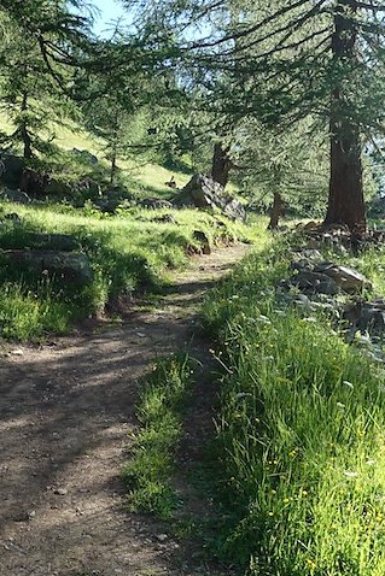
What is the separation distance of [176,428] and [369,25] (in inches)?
349

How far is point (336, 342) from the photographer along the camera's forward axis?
7.18 metres

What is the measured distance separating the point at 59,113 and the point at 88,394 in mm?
6386

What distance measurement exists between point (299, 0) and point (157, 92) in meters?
3.76

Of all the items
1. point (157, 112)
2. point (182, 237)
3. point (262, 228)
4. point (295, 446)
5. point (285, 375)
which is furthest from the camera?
point (262, 228)

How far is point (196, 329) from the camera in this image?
9633mm

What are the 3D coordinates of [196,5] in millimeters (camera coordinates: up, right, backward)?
(5867, 63, -14200)

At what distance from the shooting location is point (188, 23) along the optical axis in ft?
46.6

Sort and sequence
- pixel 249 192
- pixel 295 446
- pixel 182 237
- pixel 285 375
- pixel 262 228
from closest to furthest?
1. pixel 295 446
2. pixel 285 375
3. pixel 182 237
4. pixel 249 192
5. pixel 262 228

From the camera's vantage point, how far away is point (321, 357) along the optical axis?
663 centimetres

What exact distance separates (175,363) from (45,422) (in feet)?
5.59

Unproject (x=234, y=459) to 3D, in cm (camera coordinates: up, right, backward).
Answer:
(-135, 32, -552)

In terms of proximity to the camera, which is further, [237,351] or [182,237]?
[182,237]

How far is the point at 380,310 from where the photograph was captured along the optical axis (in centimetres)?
888

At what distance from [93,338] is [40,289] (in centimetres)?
102

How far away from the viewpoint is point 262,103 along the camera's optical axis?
12.0 meters

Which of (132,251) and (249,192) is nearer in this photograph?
(132,251)

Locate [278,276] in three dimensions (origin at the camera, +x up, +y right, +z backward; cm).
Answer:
(18, 126, -1039)

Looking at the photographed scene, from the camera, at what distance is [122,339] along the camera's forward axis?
928 cm

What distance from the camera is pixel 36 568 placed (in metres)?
4.53

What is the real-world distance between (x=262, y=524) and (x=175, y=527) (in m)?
0.67

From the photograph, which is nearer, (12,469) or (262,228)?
(12,469)

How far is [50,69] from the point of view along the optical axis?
9112mm
